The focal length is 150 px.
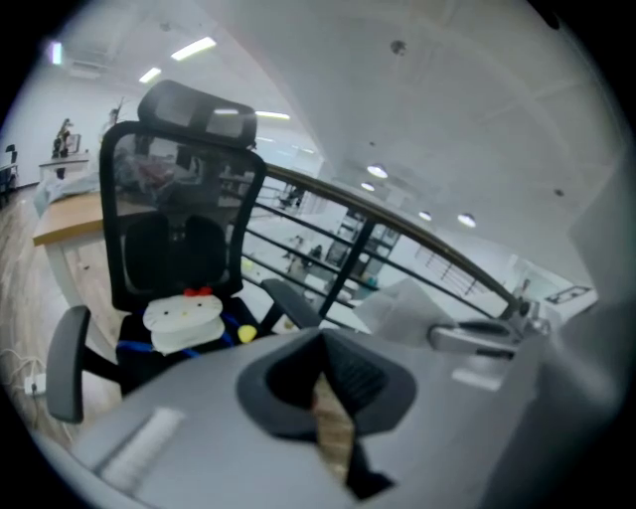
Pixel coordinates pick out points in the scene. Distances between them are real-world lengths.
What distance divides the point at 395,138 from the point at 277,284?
4376 millimetres

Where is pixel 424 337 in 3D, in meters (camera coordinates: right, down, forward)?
(0.119, 0.093, 0.134)

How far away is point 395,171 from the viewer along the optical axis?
4308 millimetres

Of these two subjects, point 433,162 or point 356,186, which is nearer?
point 433,162

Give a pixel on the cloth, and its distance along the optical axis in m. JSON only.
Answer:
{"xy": [403, 302], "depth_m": 0.150}

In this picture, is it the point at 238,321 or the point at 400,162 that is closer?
the point at 238,321

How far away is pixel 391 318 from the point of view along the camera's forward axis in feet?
0.508

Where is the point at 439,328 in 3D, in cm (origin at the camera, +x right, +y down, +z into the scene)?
(12.8, 7.8, 12.3)

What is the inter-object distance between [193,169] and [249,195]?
7.96 inches

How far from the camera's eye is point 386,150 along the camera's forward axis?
3.514 meters

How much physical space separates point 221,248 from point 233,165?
27.7cm

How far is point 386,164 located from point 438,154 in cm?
172.4

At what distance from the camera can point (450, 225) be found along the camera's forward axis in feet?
17.092

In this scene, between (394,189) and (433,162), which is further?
(394,189)

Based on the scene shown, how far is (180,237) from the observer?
347mm

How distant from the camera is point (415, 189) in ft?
15.428

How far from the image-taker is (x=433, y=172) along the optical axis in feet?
11.156

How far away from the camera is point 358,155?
4289mm
